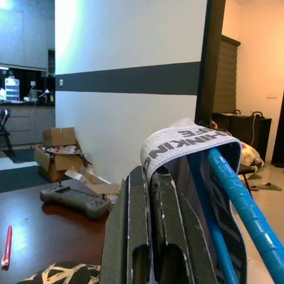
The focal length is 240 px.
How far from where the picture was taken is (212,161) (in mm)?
100

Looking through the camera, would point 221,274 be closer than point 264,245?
No

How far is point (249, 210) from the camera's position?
7.6 cm

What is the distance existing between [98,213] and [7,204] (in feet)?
0.908

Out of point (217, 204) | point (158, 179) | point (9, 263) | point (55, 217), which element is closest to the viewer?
point (158, 179)

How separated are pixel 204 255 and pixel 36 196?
0.752 m

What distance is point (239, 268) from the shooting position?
108 mm

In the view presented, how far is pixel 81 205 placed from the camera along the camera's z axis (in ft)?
2.048

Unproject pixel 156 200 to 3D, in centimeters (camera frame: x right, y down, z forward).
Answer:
(0.5, 1.9, 7.8)

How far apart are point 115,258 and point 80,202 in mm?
607

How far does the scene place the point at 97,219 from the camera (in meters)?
0.612

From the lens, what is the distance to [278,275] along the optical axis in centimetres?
6.5

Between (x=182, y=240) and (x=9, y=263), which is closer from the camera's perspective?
(x=182, y=240)

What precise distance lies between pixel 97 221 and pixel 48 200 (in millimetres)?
171

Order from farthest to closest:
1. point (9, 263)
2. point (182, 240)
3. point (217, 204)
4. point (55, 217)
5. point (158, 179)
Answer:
point (55, 217)
point (9, 263)
point (217, 204)
point (158, 179)
point (182, 240)

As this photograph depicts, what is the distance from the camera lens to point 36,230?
0.544 m

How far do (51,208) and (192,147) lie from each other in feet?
2.113

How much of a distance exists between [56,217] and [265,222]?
2.032 ft

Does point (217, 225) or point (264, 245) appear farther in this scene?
point (217, 225)

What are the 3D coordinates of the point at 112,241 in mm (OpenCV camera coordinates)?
(-8, 27, 65)

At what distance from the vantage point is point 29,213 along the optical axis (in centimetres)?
62.0

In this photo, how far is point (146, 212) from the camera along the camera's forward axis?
73 mm

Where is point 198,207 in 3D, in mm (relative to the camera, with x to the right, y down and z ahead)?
(29, 34, 124)
